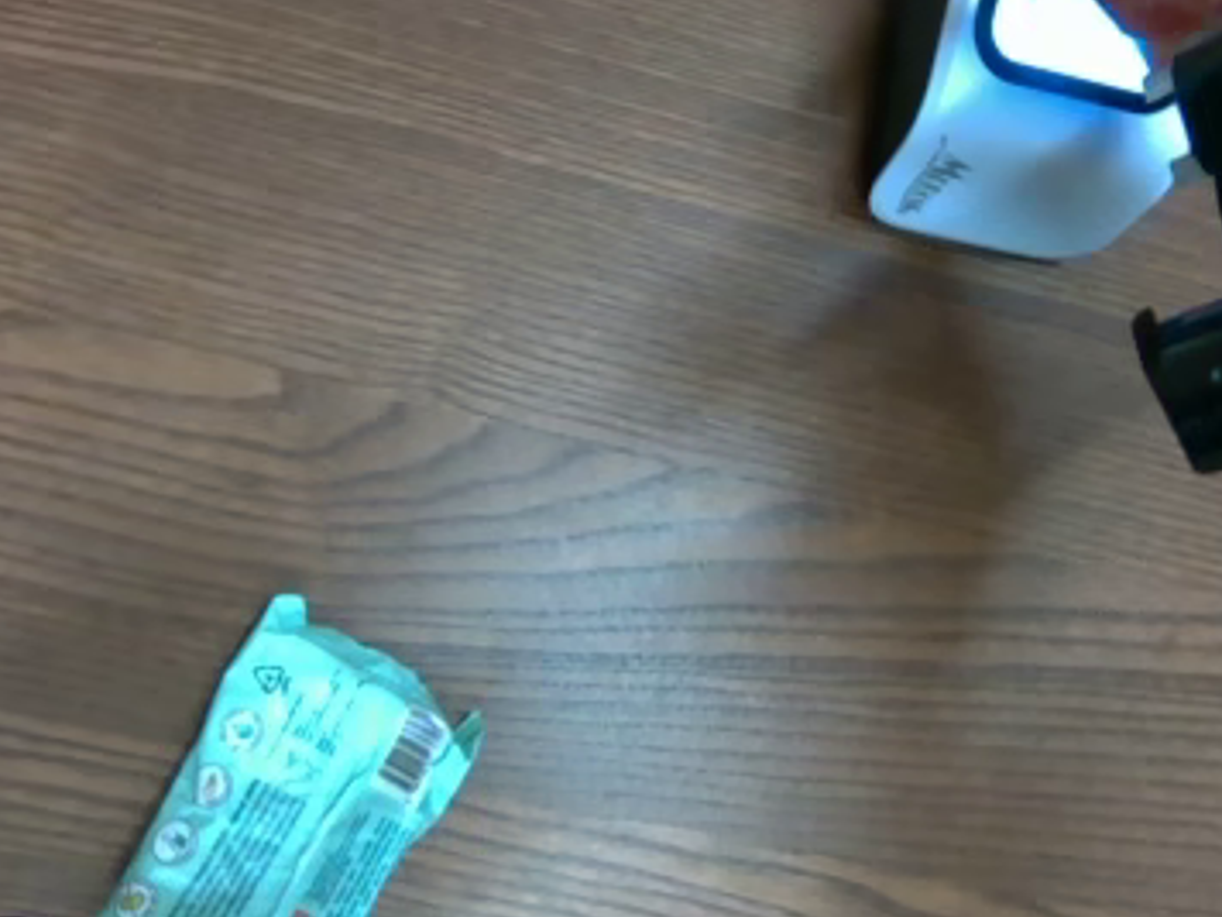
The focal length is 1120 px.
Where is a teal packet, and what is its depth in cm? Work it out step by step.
Pixel: (317, 781)
Opposite edges: (175, 773), (379, 893)
Span in the image = √((379 - 175)² + (893 - 773)²) = 237 px
True span ≈ 7.0 cm
Distance = focal length · true span / span in the image = 1120 · 7.0 / 237 = 33.1 cm
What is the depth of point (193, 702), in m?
0.35
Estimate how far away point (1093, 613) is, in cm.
39.9
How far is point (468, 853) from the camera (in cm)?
35.8
